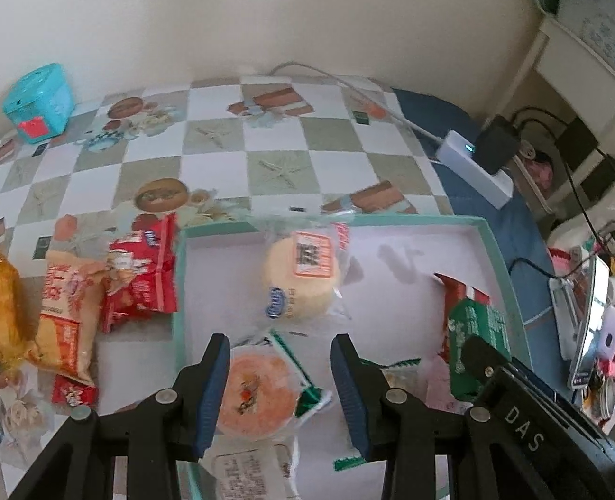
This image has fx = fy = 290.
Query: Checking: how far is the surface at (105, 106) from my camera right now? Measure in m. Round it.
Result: 0.29 m
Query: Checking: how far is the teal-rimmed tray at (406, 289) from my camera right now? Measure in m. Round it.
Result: 0.24 m
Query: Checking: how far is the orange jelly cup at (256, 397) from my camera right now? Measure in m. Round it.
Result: 0.12 m
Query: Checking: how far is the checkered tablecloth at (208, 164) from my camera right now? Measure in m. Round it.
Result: 0.27 m
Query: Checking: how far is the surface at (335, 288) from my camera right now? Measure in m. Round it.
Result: 0.18 m
